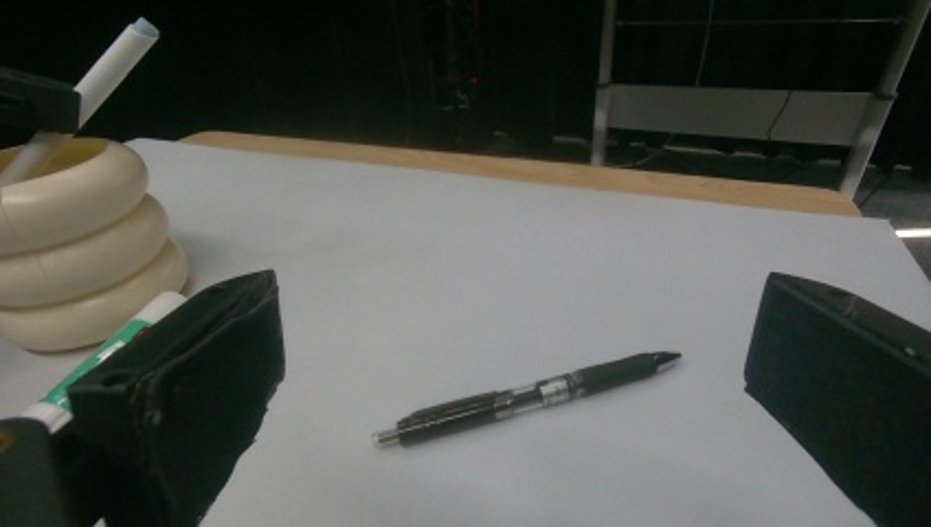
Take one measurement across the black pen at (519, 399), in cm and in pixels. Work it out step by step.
Actual size: about 14.7 cm
Edges: (374, 438), (679, 356)
Apparent size = sqrt((679 - 374)^2 + (438 - 356)^2) = 316 px
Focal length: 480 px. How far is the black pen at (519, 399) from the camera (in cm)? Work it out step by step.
Depth = focal length * actual size / apparent size = 480 * 14.7 / 316 = 22.3 cm
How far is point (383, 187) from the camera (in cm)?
43.8
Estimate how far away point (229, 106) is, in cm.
154.4
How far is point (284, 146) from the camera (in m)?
0.621
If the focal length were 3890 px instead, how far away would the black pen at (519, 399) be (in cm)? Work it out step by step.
Depth = focal length * actual size / apparent size = 3890 * 14.7 / 316 = 181.0 cm
